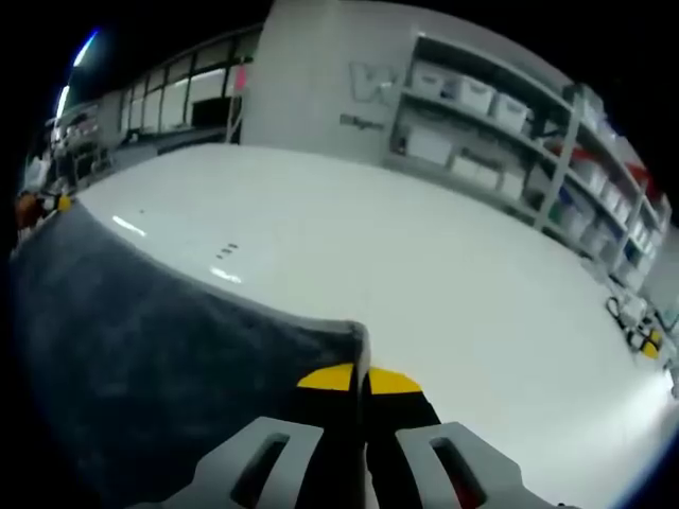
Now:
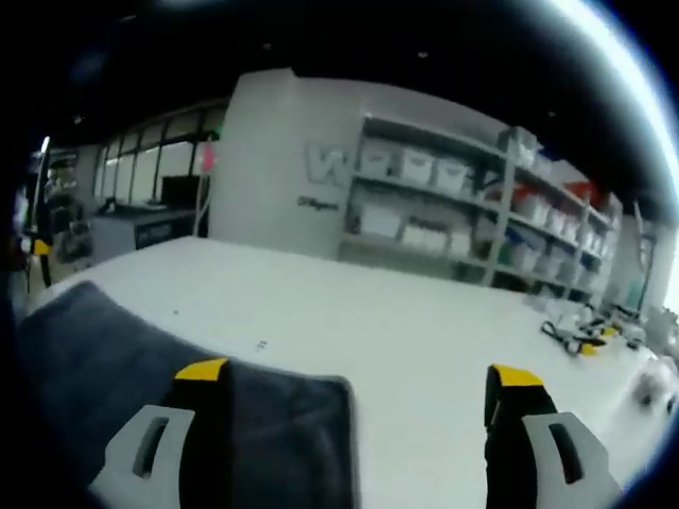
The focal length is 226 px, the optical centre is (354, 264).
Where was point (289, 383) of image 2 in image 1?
[246, 326]
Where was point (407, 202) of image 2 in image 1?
[460, 132]
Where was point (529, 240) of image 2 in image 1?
[580, 206]
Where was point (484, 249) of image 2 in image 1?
[535, 200]
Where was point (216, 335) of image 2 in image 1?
[174, 235]
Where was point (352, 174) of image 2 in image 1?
[402, 92]
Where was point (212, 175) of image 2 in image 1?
[245, 93]
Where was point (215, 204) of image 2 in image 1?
[248, 119]
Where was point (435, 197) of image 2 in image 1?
[491, 132]
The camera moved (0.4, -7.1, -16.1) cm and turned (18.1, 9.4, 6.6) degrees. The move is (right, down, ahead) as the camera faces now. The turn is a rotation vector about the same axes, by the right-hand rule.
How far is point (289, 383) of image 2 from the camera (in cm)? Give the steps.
Same point in image 1: (246, 326)
Lens distortion: too large to triangulate
Estimated depth ~ 25.7 cm
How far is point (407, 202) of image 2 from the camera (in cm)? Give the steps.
Same point in image 1: (460, 132)
Lens distortion: too large to triangulate
Estimated depth ~ 238.7 cm
